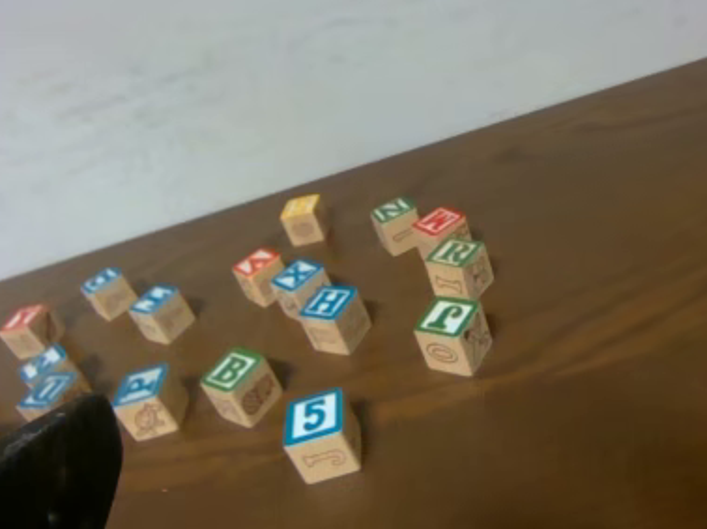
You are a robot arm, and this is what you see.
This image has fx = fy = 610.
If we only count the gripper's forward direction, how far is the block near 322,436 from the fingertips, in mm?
149 mm ahead.

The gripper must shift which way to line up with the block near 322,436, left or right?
Confirmed: left.

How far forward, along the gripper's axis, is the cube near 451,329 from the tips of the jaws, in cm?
Estimated 20 cm.

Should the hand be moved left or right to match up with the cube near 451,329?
Hmm, right.

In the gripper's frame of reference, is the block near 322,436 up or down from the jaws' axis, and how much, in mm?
The gripper should go 140 mm down.

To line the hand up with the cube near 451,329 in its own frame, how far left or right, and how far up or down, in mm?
You'd move 16 mm right and 114 mm down.

